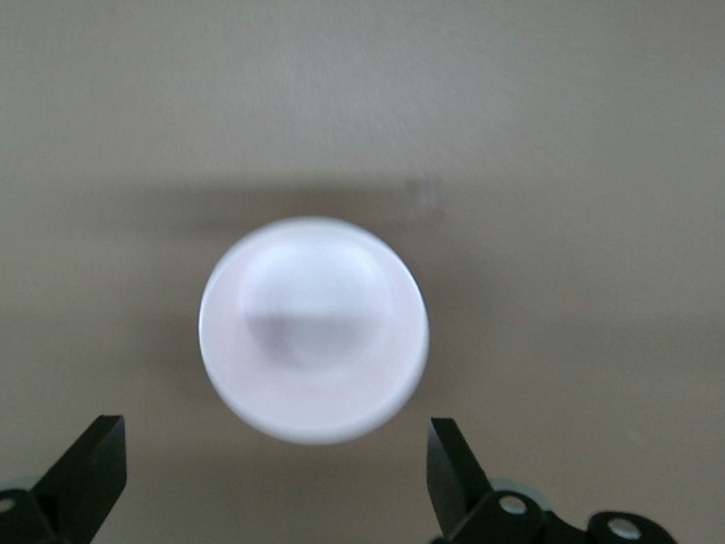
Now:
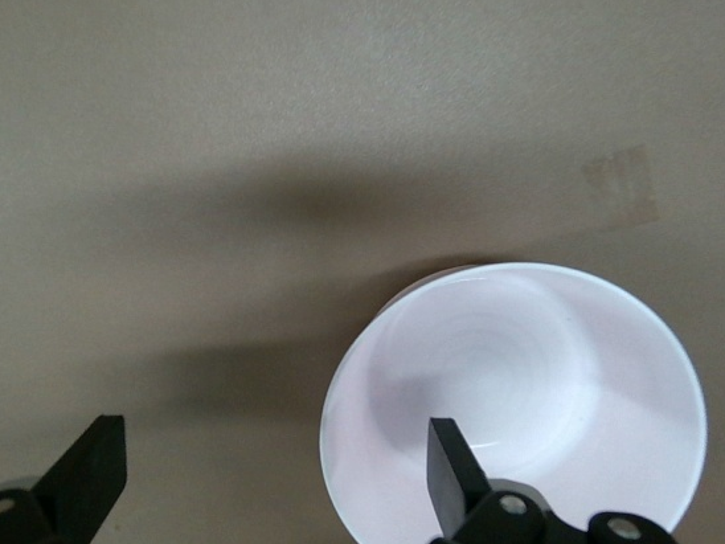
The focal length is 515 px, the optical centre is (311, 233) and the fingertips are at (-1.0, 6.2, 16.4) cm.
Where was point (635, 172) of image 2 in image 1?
[435, 189]
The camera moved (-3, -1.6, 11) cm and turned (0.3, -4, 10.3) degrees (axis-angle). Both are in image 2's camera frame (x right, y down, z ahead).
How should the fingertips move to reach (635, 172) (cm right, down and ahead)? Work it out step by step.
Match in image 1: (435, 189)
Lens distortion: small
Without the rotation = (435, 189) rotated by (-0.3, 4, -10.3) degrees = (464, 166)
Shift in x = 464 - 635 = -171 px
Pixels from centre = 464 - 311 = 153 px
Depth = (focal length × move right - pixels from centre × move ahead) / shift = (515 × (-3) - 153 × 11) / (-171) = (-1545 - 1683) / (-171) = -3228 / (-171) = 18.9 cm
Right of the camera ≈ 12.1 cm
Down from the camera ≈ -2.2 cm
From the fingertips = (right, down, depth) - fingertips = (12.1, -2.2, 18.9) - (-1.0, 6.2, 16.4) = (13.1, -8.4, 2.5) cm
Would closing now pinch that exact spot? no
